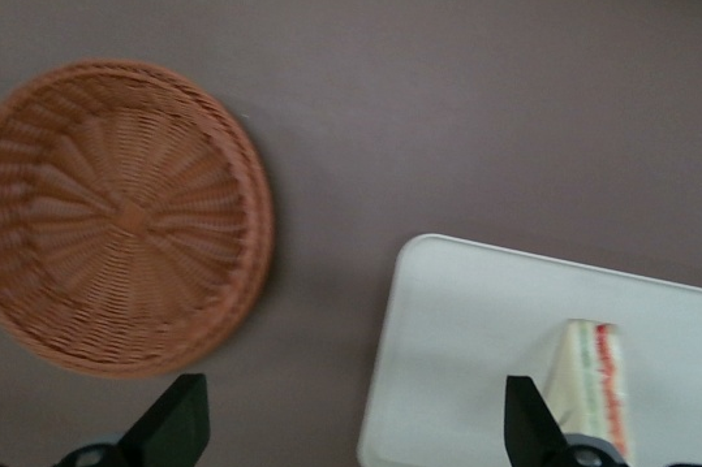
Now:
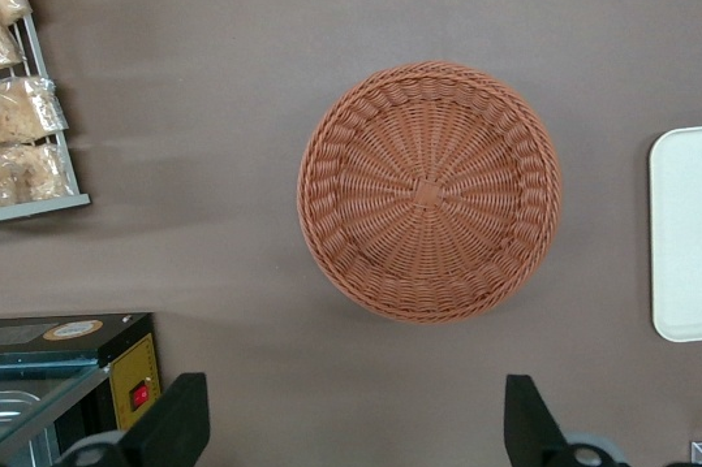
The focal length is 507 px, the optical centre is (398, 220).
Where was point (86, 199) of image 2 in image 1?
out of view
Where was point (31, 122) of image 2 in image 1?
out of view
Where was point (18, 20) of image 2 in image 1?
out of view
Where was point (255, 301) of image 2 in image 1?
out of view
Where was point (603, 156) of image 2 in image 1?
[352, 239]
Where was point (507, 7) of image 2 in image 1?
[288, 39]
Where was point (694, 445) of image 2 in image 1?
out of view
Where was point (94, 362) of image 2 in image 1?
out of view
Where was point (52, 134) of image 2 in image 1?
out of view
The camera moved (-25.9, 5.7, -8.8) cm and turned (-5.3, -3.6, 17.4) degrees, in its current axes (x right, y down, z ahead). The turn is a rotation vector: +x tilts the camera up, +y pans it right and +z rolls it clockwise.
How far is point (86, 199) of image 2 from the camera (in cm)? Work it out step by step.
Match in image 1: out of view, so can't triangulate
Depth: about 61.2 cm
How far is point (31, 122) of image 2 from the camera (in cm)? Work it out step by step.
Match in image 1: out of view, so can't triangulate
Depth: about 57.5 cm
